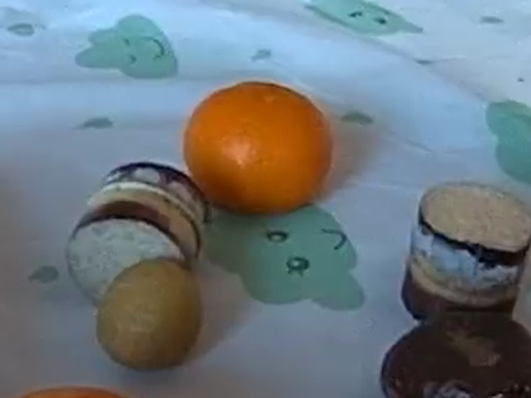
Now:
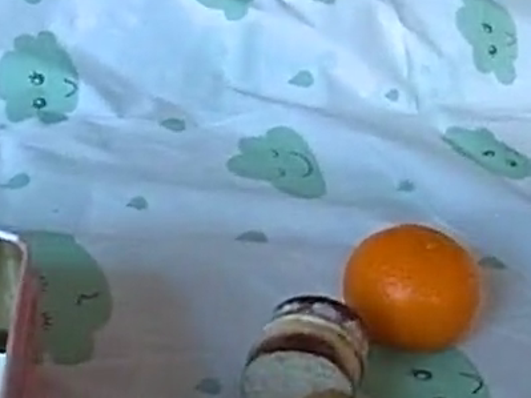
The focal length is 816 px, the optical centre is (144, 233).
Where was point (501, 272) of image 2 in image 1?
[366, 126]
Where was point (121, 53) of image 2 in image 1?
out of view
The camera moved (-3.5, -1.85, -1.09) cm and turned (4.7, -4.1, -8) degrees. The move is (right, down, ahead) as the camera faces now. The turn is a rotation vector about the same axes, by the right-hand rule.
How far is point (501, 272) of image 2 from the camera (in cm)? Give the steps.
Match in image 1: (366, 126)
Lens distortion: too large to triangulate
Depth by eye ≈ 30.9 cm
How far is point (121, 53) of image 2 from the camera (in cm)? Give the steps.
Match in image 1: out of view, so can't triangulate
Depth by eye ≈ 43.8 cm
